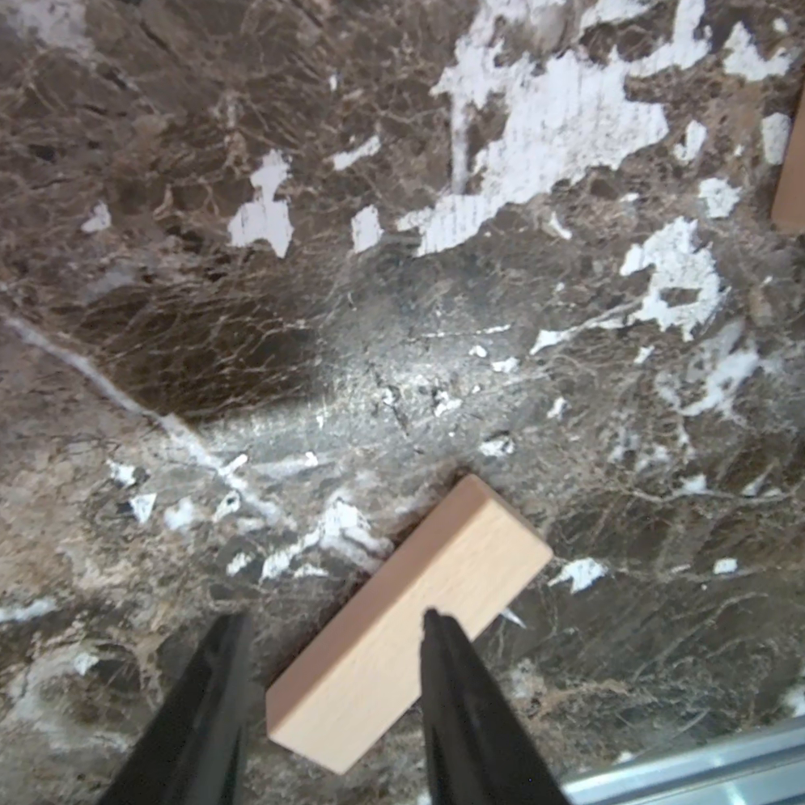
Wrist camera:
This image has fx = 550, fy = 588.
How far forward until the jaws are level with the block @ x=475, y=552? In cm, please.
Answer: 4.3 centimeters.
left or right of the gripper, the block @ x=475, y=552?
Answer: Right.
